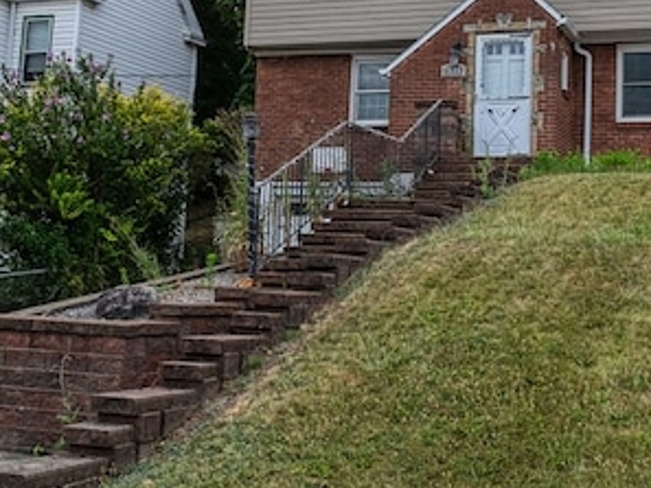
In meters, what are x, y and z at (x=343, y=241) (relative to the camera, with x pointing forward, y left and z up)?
(10.03, -0.18, 0.03)

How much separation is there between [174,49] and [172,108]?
9.46m

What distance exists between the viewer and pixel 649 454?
5388mm

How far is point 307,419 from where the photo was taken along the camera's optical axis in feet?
21.1

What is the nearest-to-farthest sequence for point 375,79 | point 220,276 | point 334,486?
point 334,486 < point 220,276 < point 375,79

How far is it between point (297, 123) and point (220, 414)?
1310 centimetres

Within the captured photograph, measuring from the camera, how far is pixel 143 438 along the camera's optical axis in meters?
6.53

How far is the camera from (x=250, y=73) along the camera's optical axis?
30.7 meters

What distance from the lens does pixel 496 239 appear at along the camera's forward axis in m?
9.91

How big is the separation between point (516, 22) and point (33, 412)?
1092 centimetres

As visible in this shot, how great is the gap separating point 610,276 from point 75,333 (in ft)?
13.8

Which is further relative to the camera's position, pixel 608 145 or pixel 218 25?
pixel 218 25

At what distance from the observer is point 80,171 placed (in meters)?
15.5

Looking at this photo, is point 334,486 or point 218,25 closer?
point 334,486

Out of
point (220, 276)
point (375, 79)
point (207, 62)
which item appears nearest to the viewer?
point (220, 276)

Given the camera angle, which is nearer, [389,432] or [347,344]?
[389,432]

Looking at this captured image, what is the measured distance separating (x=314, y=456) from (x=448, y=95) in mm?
11561

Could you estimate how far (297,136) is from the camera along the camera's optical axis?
1948 centimetres

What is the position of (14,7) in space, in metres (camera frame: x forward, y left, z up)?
(24.32, 7.15, 5.48)

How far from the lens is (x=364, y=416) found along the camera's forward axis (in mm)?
6312

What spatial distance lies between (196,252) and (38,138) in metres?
7.43

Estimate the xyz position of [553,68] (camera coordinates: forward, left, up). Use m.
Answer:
(16.17, -3.65, 2.81)

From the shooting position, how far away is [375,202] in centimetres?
1169
